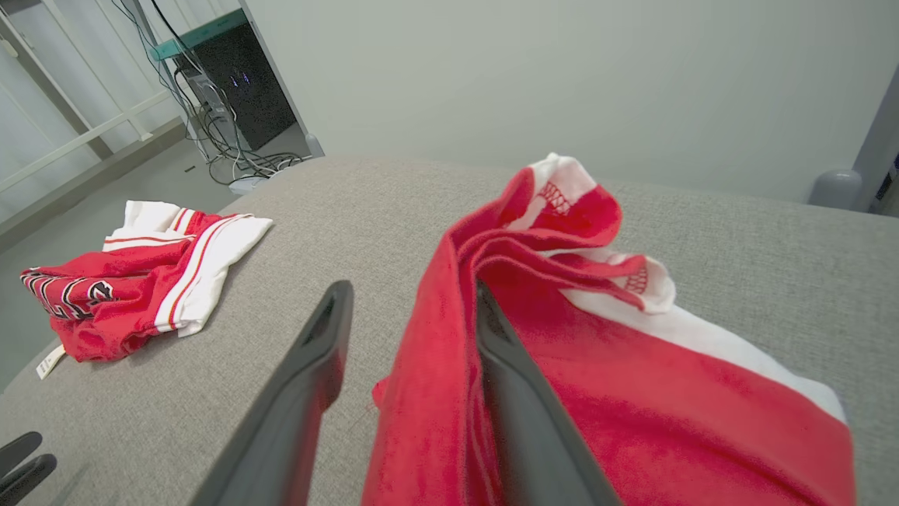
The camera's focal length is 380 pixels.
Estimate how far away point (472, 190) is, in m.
0.35
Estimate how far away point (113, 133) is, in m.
1.94
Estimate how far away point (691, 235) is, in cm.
23.2
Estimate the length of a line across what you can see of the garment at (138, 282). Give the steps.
Physical size ≈ 20.8 cm
Edge pixels: (59, 336), (239, 215)
Size in the image = √((239 - 59)² + (336 - 215)²) = 217 px
